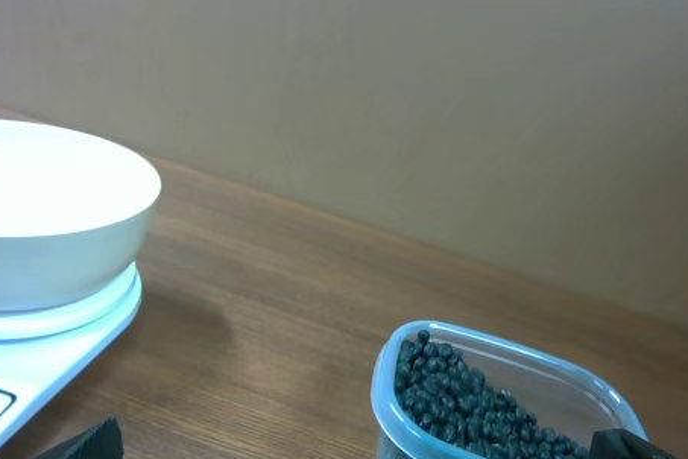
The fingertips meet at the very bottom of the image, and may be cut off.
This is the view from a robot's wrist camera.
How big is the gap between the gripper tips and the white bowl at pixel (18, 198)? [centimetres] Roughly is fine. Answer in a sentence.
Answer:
The straight-line distance between the gripper tips and the white bowl at pixel (18, 198) is 37 cm.
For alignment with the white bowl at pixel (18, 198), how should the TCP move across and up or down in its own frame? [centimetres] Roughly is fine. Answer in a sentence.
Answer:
To line the gripper up with the white bowl at pixel (18, 198) in its own frame, it should move 25 cm to the left and 3 cm down.
